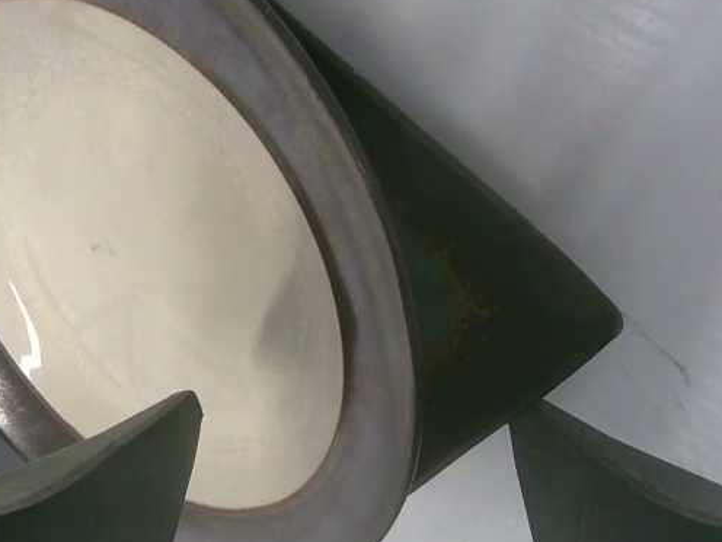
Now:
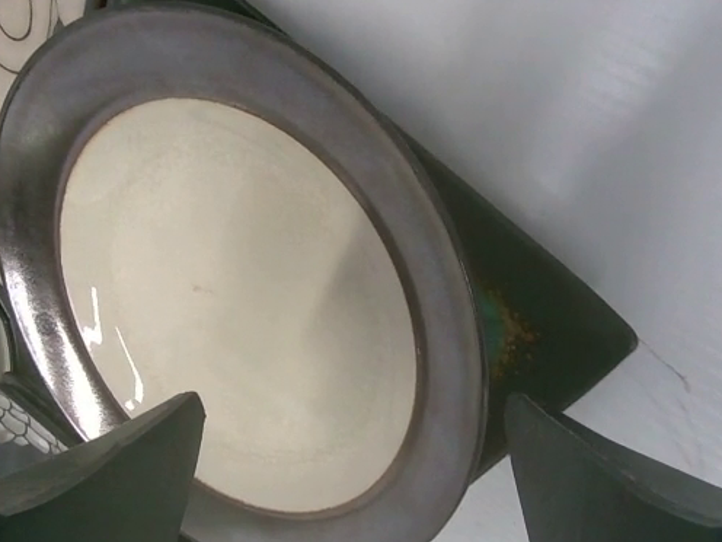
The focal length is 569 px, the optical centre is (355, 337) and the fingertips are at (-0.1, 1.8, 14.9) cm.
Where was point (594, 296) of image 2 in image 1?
[570, 264]
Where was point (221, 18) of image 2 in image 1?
out of view
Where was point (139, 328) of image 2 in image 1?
[39, 294]
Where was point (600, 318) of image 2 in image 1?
[580, 295]
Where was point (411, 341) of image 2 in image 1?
[337, 329]
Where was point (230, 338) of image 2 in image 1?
[141, 307]
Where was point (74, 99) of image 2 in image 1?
out of view
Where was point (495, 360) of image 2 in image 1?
[443, 342]
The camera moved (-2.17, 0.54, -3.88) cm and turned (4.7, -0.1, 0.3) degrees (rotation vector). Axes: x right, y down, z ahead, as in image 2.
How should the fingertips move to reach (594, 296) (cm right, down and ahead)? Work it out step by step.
Same point in image 1: (570, 264)
Lens distortion: small
Corrected for the turn = (570, 264) rotated by (-4.7, 0.1, -0.3) degrees = (569, 310)
Disparity in x = 569 - 594 = -25 px
Pixels from centre = 569 - 355 = 214 px
Depth = (focal length × move right - pixels from centre × move ahead) / disparity = (569 × (-2.17) - 214 × (-3.88)) / (-25) = (-1234.73 - (-830.32)) / (-25) = -404.41 / (-25) = 16.2 cm
Right of the camera = (x - centre x) × depth / focal length = (594 - 355) × 16.2 / 569 = 6.8 cm
Down from the camera = (y - centre y) × depth / focal length = (296 - 337) × 16.2 / 569 = -1.2 cm
Offset = (right, down, depth) - fingertips = (6.8, -1.2, 16.2) - (-0.1, 1.8, 14.9) = (6.9, -3.0, 1.3) cm
Between the fingers? no
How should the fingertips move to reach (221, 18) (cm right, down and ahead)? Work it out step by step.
Same point in image 1: out of view, so can't triangulate
Estimated depth ≈ 15.1 cm
Right of the camera = (x - centre x) × depth / focal length = (221 - 355) × 15.1 / 569 = -3.6 cm
Down from the camera = (y - centre y) × depth / focal length = (18 - 337) × 15.1 / 569 = -8.5 cm
Offset = (right, down, depth) - fingertips = (-3.6, -8.5, 15.1) - (-0.1, 1.8, 14.9) = (-3.5, -10.3, 0.2) cm
Between the fingers? no
